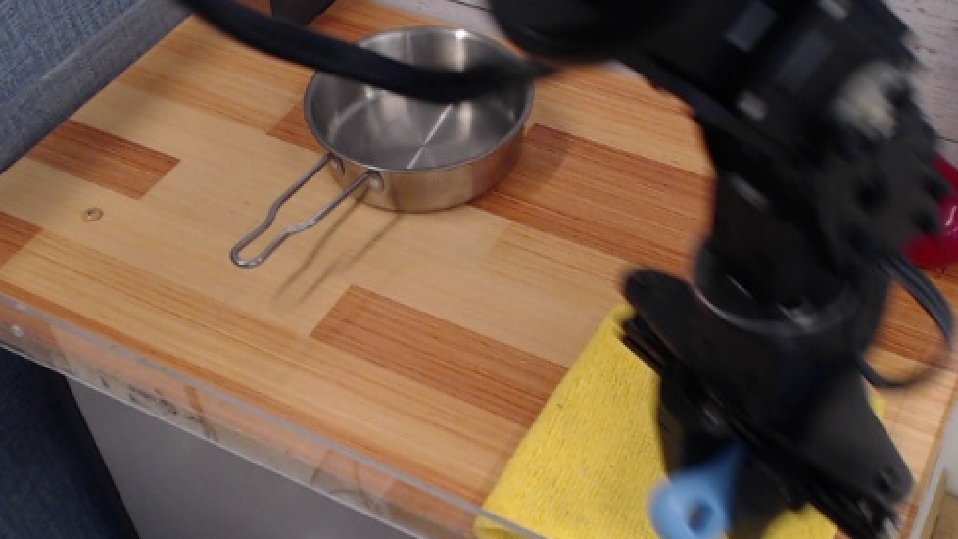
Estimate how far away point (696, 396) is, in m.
0.346
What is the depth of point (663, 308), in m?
0.346
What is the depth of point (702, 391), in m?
0.347
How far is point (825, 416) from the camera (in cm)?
31.8
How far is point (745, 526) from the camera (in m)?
0.354
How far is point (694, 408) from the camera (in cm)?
34.5
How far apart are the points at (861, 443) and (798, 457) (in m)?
0.019
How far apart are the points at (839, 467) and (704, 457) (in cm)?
7.0
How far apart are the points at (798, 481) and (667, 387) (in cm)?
4.7
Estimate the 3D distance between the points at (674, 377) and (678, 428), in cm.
1.7
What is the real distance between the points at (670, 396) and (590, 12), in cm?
19.2
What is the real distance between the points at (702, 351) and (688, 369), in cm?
2.5
